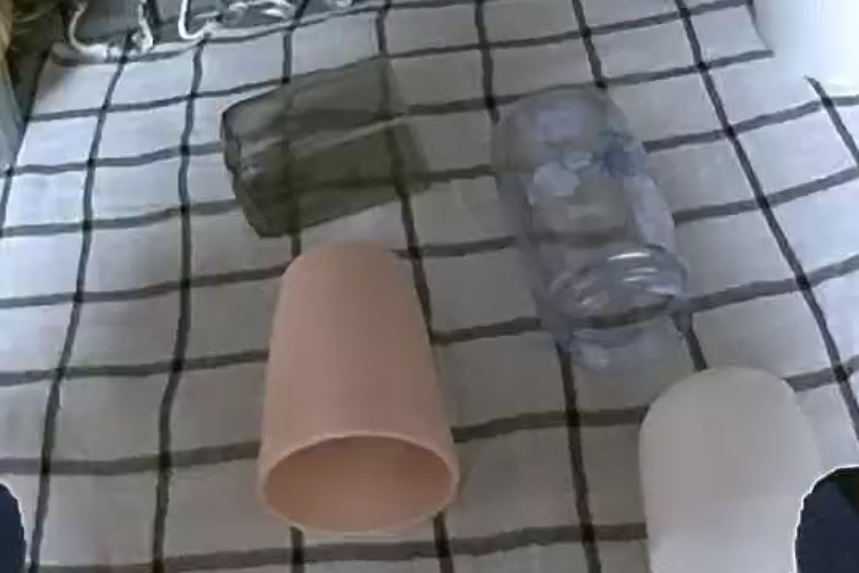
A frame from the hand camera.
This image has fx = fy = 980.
1. How long is the pink cup at <355, 417> at its longest point? No need to be exact.
About 12 centimetres
2. The pink cup at <355, 417>: how wide? No need to be exact.
About 6 centimetres
